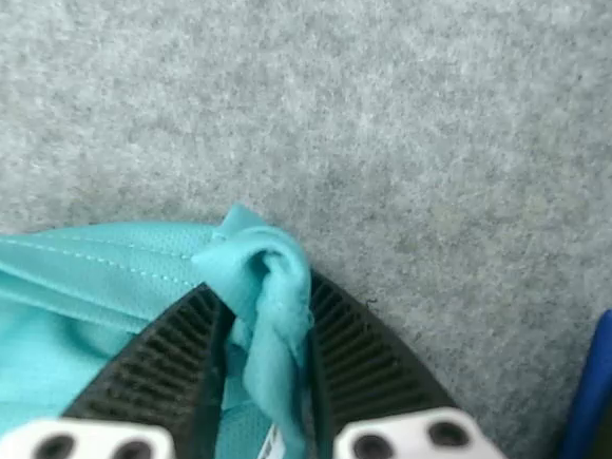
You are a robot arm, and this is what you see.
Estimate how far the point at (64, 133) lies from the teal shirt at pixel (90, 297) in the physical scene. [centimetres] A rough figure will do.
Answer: roughly 4 cm
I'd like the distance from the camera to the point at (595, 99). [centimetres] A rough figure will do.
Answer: Roughly 13 cm.
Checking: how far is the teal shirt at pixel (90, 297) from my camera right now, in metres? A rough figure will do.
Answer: Roughly 0.12 m.
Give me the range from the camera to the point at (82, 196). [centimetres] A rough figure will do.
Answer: 13 cm or so.
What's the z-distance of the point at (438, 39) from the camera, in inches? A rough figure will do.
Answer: It's 5 in away.
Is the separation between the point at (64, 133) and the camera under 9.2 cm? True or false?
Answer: False
